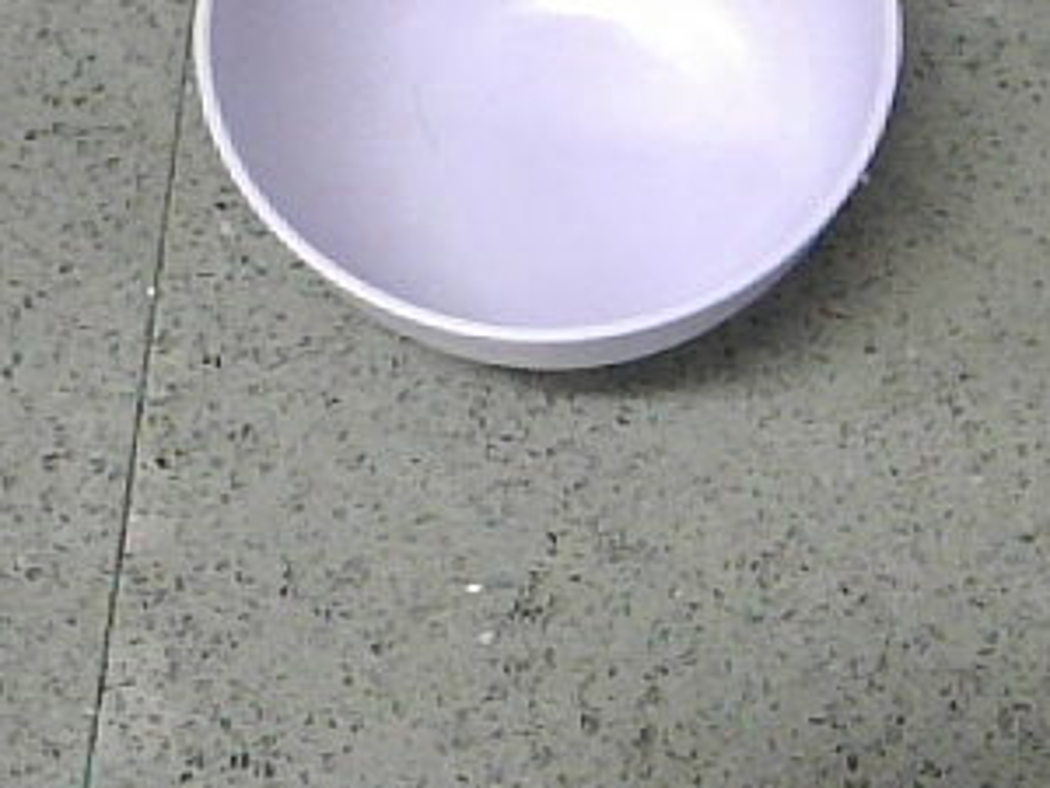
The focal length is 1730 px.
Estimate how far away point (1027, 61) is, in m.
0.395
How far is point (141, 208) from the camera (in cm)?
38.0
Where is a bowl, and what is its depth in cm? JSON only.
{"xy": [547, 26], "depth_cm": 37.9}
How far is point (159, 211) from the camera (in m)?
0.379
